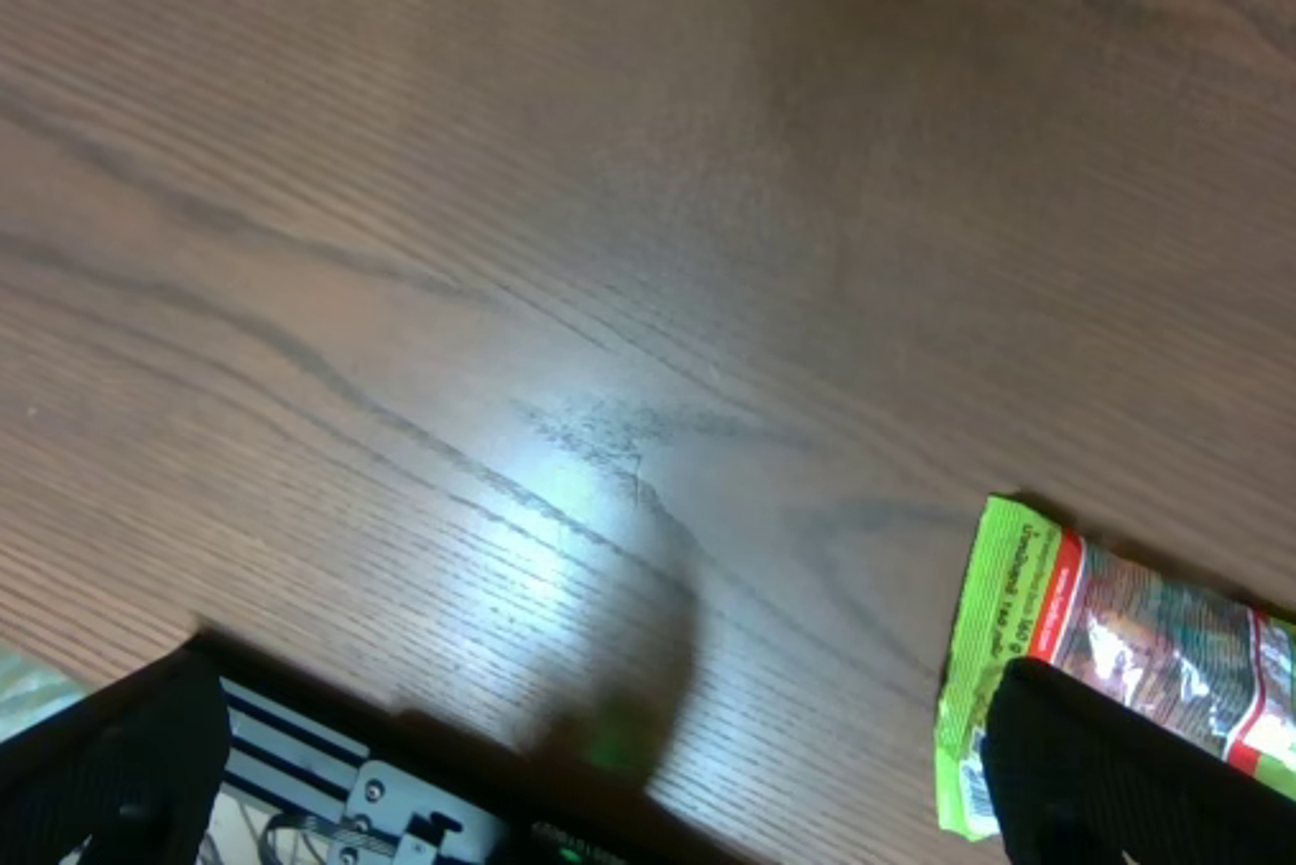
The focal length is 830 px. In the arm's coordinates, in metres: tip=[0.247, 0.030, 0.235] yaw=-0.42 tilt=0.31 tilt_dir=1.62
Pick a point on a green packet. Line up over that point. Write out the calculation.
Green packet: at (1287, 700)
Spot straight below the gripper: (681, 382)
Offset right in the picture ≈ 0.218 m
Offset up in the picture ≈ -0.102 m
Picture right, in the arm's axes = (cos(yaw), sin(yaw)) = (cos(-0.42), sin(-0.42)) = (0.913, -0.408)
Picture up, in the arm's axes = (-sin(yaw), cos(yaw)) = (0.408, 0.913)
Move = offset right × picture right + offset up × picture up = 0.218 × (0.913, -0.408) + (-0.102) × (0.408, 0.913) = (0.157, -0.182) m
Goal = tip + move = (0.247, 0.030) + (0.157, -0.182) = (0.404, -0.152) m
Distance to move = √(0.157² + (-0.182)²) = 0.240 m
Lined up to begin with (within 0.02 m)? 0.240 ≥ 0.02, so no
